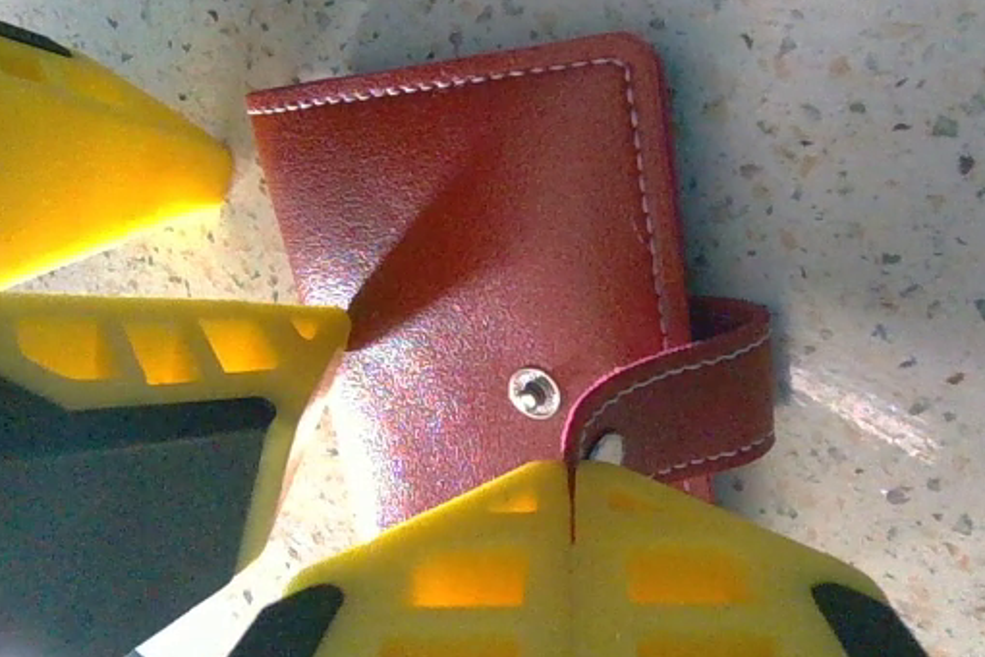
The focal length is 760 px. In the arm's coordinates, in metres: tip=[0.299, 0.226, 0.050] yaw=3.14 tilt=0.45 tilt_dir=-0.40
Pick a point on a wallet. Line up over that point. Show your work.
Wallet: at (479, 203)
Going straight down, the gripper lands at: (608, 451)
Gap right in the image ≈ -0.024 m
Gap up in the image ≈ 0.030 m
Image right, in the arm's axes = (cos(yaw), sin(yaw)) = (cos(3.14), sin(3.14)) = (-1.000, 0.002)
Image up, in the arm's axes = (-sin(yaw), cos(yaw)) = (-0.002, -1.000)
Move = gap right × image right + gap up × image up = -0.024 × (-1.000, 0.002) + 0.030 × (-0.002, -1.000) = (0.024, -0.030) m
Target = tip + move = (0.299, 0.226) + (0.024, -0.030) = (0.323, 0.196) m
Length of the move = √(0.024² + (-0.030)²) = 0.038 m
Lined up before the move (within 0.02 m)? 0.038 ≥ 0.02, so no
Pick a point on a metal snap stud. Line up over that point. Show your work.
Metal snap stud: at (532, 391)
Going straight down, the gripper lands at: (608, 451)
Gap right in the image ≈ -0.017 m
Gap up in the image ≈ -0.001 m
Image right, in the arm's axes = (cos(yaw), sin(yaw)) = (cos(3.14), sin(3.14)) = (-1.000, 0.002)
Image up, in the arm's axes = (-sin(yaw), cos(yaw)) = (-0.002, -1.000)
Move = gap right × image right + gap up × image up = -0.017 × (-1.000, 0.002) + (-0.001) × (-0.002, -1.000) = (0.017, 0.001) m
Target = tip + move = (0.299, 0.226) + (0.017, 0.001) = (0.316, 0.227) m
Length of the move = √(0.017² + 0.001²) = 0.017 m
Lined up before the move (within 0.02 m)? 0.017 < 0.02, so yes
